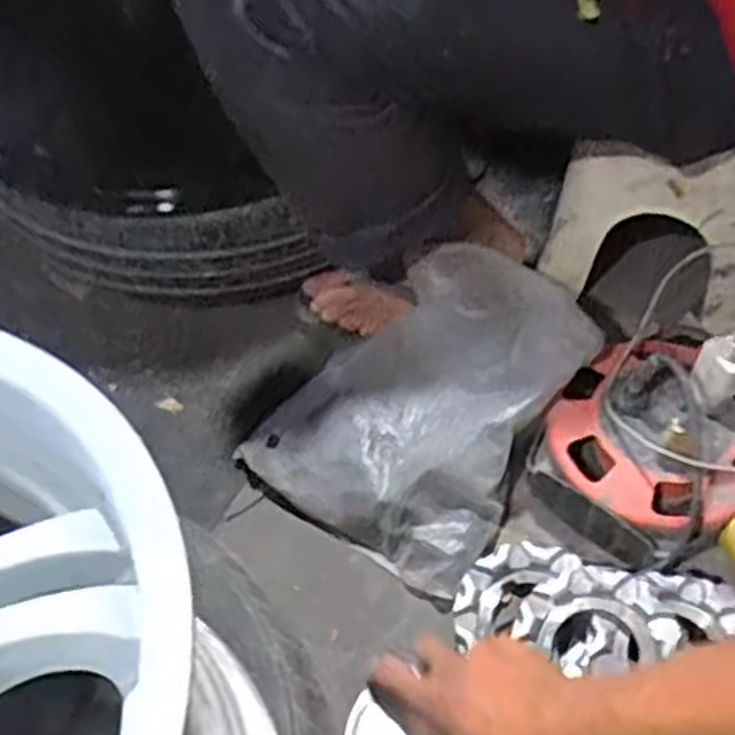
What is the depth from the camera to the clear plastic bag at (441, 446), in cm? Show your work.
Edge pixels: (518, 264), (338, 538)
Physical span across the view ≈ 31.0 cm
Span in pixels = √((518 - 338)² + (538 - 264)²) = 328 px
Focal length ≈ 900 px
Depth = focal length × physical span / span in pixels = 900 × 31.0 / 328 = 85.1 cm
